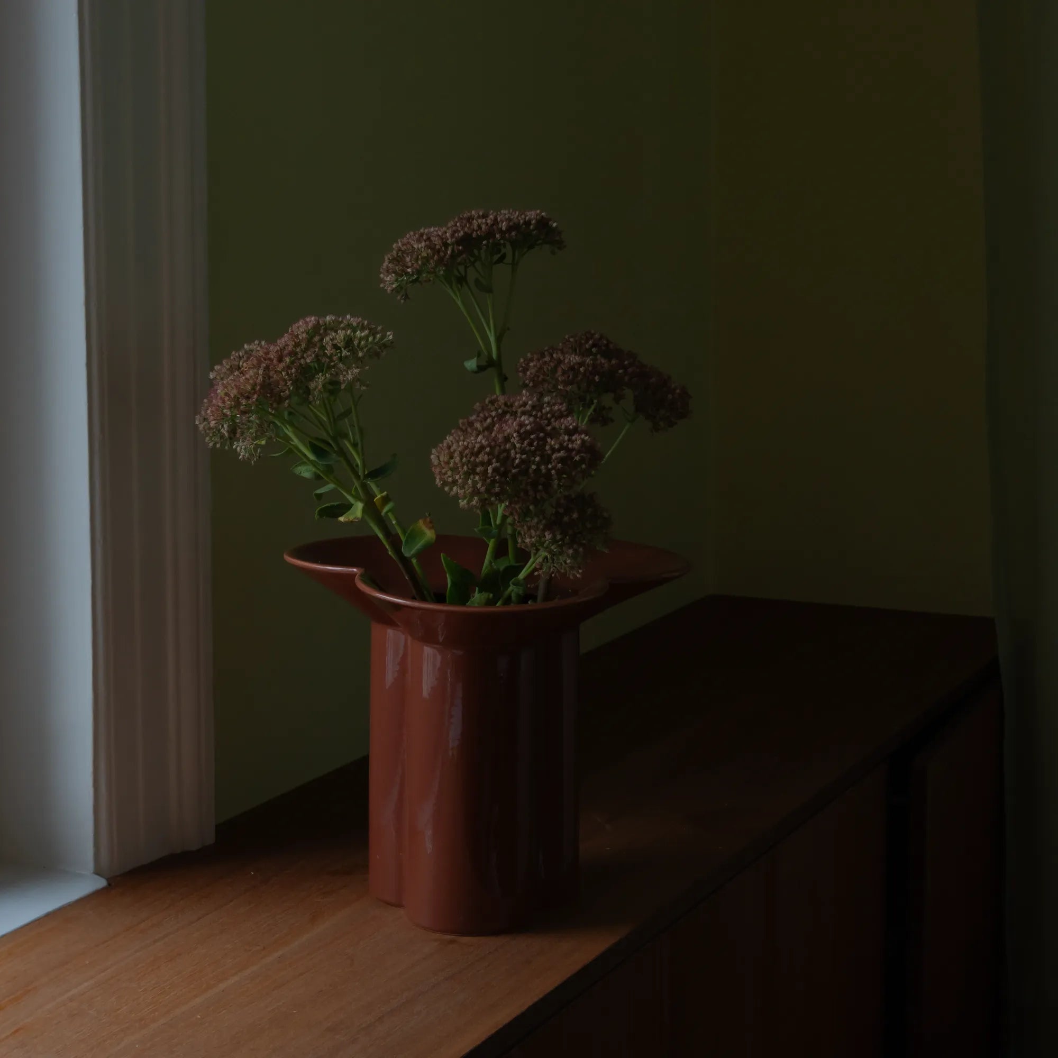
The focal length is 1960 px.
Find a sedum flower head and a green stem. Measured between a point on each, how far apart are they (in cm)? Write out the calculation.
Sedum flower head: pixel (284, 377), depth: about 103.3 cm
Green stem: pixel (361, 499), depth: about 107.7 cm
Gap in the image plane: about 7.3 cm
Depth gap = 107.7 - 103.3 = 4.4 cm
Straight-line distance = sqrt(gap in the image plane^2 + depth gap^2) = sqrt(7.3^2 + 4.4^2) = 8.5 cm
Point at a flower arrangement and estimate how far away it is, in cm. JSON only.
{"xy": [484, 446], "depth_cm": 100.1}
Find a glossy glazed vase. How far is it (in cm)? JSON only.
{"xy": [473, 730], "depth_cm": 108.6}
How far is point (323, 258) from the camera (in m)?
1.352
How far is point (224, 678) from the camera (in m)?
1.284
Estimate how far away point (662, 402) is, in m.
1.107
